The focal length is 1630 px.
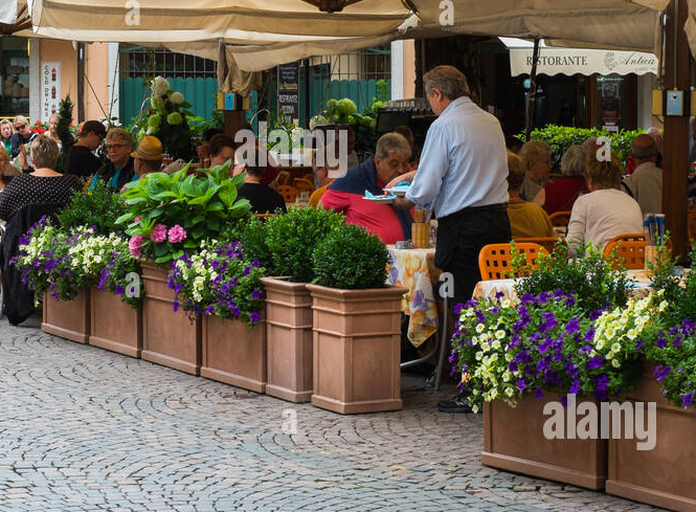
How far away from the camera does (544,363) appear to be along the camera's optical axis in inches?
268

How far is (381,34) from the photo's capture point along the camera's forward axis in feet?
48.0

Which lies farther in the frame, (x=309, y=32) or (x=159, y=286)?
(x=309, y=32)

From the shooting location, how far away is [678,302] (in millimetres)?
6557

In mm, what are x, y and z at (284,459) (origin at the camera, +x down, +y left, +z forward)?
(925, 292, 7469)

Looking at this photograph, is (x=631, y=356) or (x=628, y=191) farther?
(x=628, y=191)

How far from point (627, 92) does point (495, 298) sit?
23079 millimetres

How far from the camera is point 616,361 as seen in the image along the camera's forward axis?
6544 mm

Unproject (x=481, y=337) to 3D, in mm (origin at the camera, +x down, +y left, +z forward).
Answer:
(352, -579, 7100)

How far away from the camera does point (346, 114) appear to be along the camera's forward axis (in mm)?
20182

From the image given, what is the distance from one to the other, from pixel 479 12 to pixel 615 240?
13.1 feet

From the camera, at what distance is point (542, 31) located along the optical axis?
43.2 feet

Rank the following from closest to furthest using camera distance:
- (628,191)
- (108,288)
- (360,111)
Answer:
1. (108,288)
2. (628,191)
3. (360,111)

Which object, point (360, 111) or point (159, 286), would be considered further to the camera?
point (360, 111)

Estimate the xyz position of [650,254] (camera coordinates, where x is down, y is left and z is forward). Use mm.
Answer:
(-6, -1362, 7408)

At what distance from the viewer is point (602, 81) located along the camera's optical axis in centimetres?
2985

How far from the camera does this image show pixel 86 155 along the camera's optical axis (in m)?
14.8

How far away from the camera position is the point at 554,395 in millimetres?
7049

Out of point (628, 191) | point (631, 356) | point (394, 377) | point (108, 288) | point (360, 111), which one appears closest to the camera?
point (631, 356)

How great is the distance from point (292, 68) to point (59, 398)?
1587cm

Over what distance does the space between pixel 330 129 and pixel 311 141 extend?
391 mm

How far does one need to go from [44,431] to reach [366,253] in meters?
1.92

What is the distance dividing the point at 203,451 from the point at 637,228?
3.16 metres
